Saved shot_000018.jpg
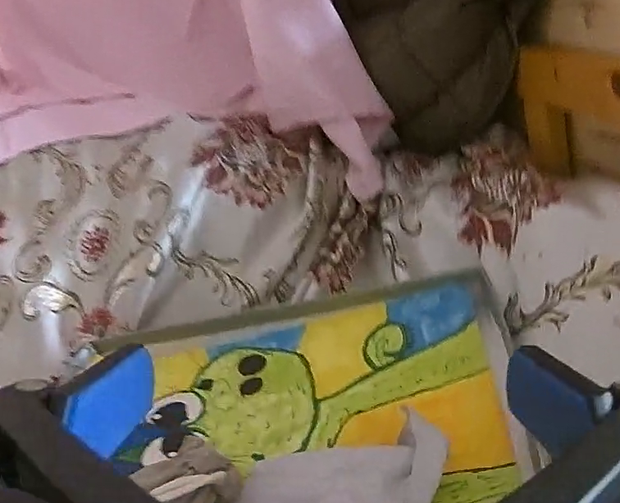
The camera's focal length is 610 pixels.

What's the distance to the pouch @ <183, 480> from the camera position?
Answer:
It's about 33.4 cm away.
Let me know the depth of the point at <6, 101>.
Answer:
Roughly 75.6 cm.
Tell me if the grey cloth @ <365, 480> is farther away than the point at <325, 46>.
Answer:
no
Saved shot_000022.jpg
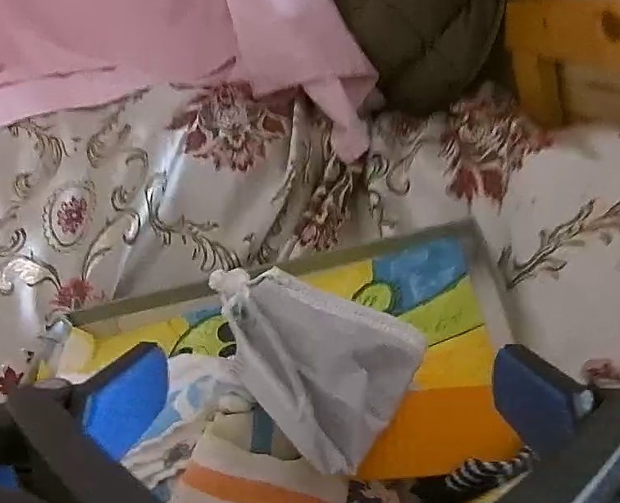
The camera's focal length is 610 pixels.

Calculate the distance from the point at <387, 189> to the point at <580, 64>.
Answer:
Looks like 21.4 cm.
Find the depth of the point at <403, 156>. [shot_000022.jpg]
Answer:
Approximately 59.5 cm.
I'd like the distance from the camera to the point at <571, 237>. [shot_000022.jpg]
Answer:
About 34.2 cm.
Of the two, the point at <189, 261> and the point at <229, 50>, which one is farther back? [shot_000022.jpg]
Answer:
The farther one is the point at <229, 50>.
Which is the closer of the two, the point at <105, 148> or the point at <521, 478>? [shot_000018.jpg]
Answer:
It's the point at <521, 478>.
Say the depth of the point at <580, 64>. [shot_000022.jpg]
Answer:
Depth: 47.0 cm.
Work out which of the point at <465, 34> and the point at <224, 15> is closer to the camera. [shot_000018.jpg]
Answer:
Should be the point at <465, 34>.
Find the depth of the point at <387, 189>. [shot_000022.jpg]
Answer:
Its depth is about 57.0 cm.
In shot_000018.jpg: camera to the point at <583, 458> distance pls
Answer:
That's 6.9 cm.
